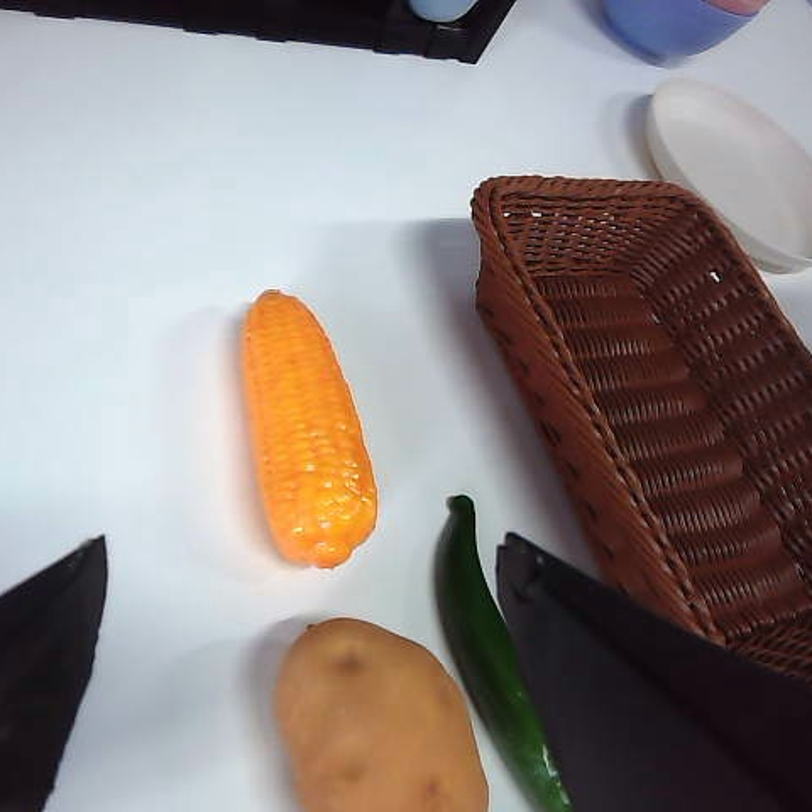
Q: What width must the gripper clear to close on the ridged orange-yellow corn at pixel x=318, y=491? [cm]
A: 4.7 cm
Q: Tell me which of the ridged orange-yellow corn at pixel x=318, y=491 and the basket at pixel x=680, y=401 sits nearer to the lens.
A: the ridged orange-yellow corn
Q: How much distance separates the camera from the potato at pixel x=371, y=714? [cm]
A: 24.7 cm
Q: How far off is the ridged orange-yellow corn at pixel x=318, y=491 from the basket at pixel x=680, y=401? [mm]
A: 251 mm
